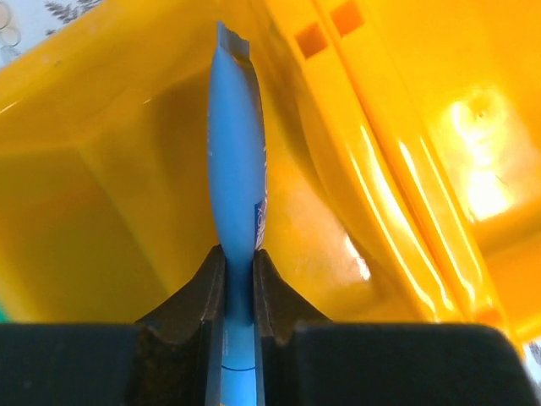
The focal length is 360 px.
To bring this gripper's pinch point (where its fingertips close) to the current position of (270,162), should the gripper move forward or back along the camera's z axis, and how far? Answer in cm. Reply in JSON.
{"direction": "forward", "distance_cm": 2.2}

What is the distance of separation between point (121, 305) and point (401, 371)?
0.449ft

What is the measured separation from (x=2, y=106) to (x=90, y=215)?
2.68 inches

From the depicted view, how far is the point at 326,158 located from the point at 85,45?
0.238 feet

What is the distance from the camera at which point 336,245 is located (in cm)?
17.9

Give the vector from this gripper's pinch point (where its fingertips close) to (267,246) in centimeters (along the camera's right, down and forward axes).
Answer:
(1.0, 0.1, 3.2)

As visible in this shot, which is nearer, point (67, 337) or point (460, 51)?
point (67, 337)

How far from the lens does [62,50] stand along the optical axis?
0.296 ft

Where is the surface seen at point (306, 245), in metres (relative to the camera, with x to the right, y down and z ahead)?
(0.017, 0.021, 0.180)

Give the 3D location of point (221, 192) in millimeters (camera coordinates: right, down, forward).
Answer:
(-17, -4, 124)

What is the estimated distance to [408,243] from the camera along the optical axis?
0.326ft

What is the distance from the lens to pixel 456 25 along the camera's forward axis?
0.520 ft

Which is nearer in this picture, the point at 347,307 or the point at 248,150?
the point at 248,150

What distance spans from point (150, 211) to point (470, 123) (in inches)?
6.06

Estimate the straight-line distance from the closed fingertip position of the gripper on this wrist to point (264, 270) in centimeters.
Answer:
3.6

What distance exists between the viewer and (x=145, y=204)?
6.89 inches

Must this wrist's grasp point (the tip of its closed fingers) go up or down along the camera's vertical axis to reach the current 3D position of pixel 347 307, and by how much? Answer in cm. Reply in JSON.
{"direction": "down", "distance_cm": 3.3}

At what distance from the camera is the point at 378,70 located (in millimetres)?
89

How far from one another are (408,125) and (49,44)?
94 millimetres

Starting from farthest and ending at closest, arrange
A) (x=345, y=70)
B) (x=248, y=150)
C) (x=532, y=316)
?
(x=532, y=316) > (x=248, y=150) > (x=345, y=70)

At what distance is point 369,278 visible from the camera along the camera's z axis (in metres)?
0.183

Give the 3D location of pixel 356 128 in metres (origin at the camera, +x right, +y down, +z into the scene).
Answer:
(0.021, -0.019, 0.093)

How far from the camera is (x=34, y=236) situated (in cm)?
11.8

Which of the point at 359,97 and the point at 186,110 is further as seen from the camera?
the point at 186,110

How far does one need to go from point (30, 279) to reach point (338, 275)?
133 millimetres

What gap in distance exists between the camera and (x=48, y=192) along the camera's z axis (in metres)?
0.135

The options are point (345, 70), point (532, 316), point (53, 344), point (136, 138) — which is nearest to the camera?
point (53, 344)
